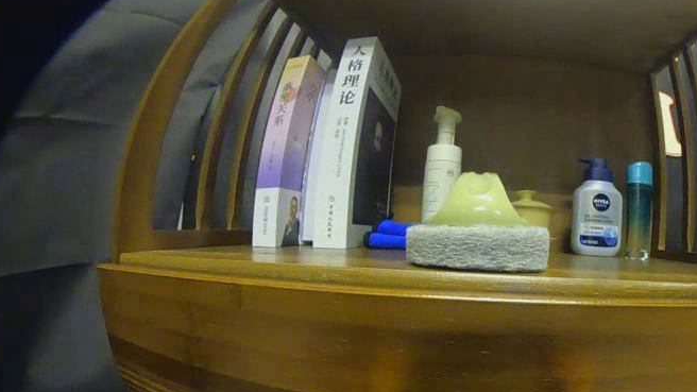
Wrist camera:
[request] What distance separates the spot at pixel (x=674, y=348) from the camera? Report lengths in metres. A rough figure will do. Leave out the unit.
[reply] 0.08
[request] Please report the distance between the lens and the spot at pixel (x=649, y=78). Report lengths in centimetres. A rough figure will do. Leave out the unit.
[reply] 39
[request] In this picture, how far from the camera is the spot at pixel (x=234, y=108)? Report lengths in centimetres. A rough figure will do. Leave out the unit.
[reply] 37
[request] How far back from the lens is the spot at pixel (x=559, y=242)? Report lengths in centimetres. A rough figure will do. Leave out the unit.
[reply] 39
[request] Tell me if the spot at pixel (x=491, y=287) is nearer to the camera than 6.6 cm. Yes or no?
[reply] No
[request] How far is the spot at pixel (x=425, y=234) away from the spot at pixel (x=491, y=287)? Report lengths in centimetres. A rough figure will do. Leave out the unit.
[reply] 5
